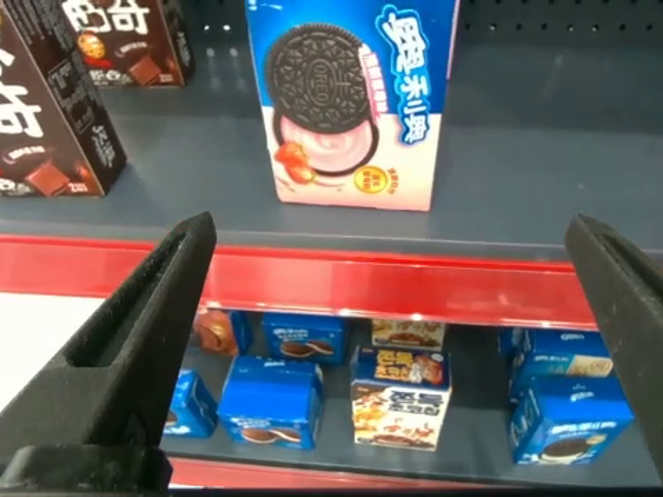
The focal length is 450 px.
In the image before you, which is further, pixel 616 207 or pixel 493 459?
pixel 493 459

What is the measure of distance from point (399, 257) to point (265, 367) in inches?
14.31

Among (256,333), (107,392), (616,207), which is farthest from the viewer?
(256,333)

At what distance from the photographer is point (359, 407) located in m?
0.514

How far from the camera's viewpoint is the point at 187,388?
0.549 m

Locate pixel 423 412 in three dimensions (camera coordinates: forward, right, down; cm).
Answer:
(50.3, 10.6, 18.6)

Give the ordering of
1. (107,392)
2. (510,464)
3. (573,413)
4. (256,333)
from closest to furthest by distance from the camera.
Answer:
(107,392) < (573,413) < (510,464) < (256,333)

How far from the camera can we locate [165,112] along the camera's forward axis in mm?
385

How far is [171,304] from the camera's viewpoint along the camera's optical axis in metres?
0.100

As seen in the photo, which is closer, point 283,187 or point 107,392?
point 107,392

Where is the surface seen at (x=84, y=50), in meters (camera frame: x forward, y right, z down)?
(0.400, -0.211, -0.171)

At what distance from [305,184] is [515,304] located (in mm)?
145

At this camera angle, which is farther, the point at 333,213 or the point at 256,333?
the point at 256,333

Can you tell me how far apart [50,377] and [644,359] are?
110 millimetres

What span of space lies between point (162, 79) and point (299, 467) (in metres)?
0.469

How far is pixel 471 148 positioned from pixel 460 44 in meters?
0.172

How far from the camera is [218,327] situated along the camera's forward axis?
2.084 feet

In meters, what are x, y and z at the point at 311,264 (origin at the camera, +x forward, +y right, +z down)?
(0.271, -0.011, 0.010)

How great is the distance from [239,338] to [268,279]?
399 millimetres

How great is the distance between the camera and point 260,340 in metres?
0.680

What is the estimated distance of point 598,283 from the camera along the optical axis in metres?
0.104

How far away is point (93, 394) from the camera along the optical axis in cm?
7.3

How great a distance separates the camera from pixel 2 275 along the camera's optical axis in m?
0.307
